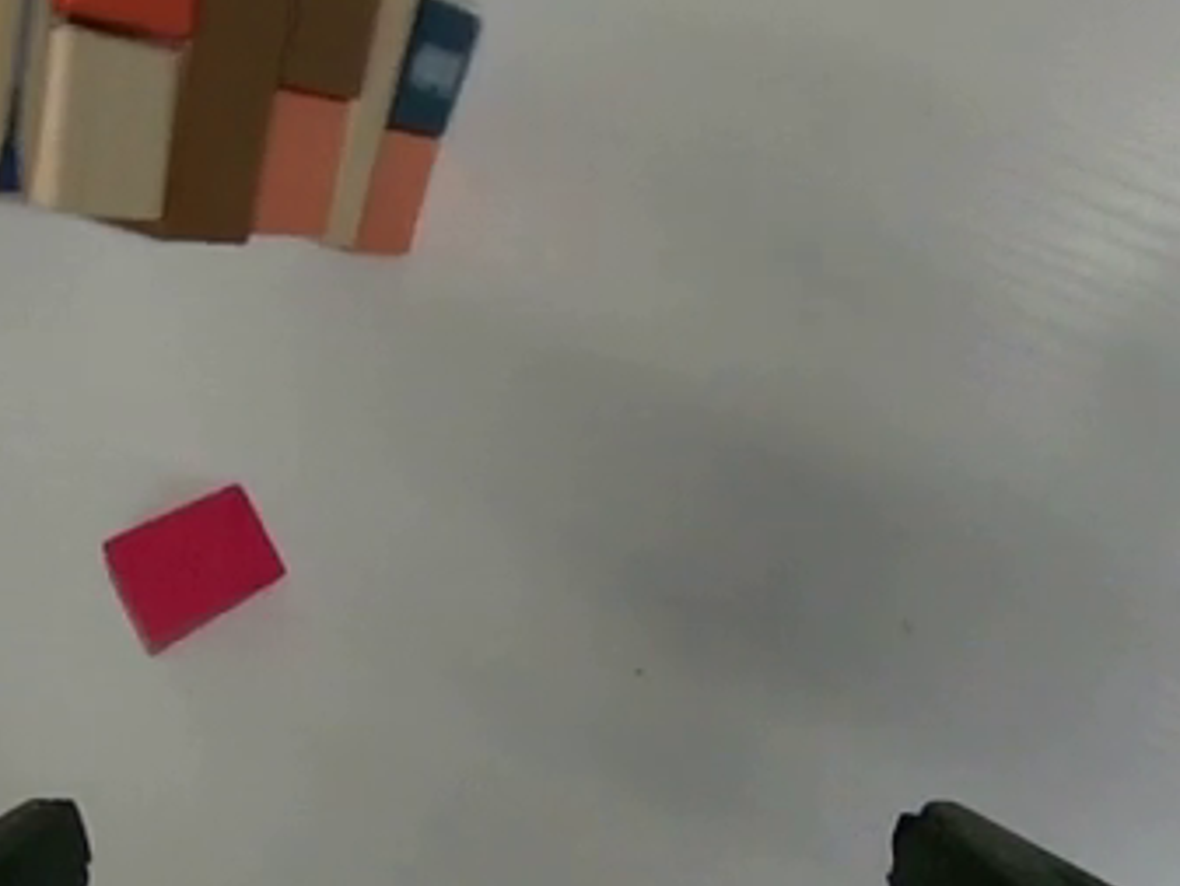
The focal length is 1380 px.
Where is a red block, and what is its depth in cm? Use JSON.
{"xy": [201, 558], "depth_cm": 37.8}
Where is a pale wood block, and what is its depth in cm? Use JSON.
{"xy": [110, 89], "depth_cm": 23.1}
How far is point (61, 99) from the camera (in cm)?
22.3
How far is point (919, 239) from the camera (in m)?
0.30
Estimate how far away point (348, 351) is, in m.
0.36
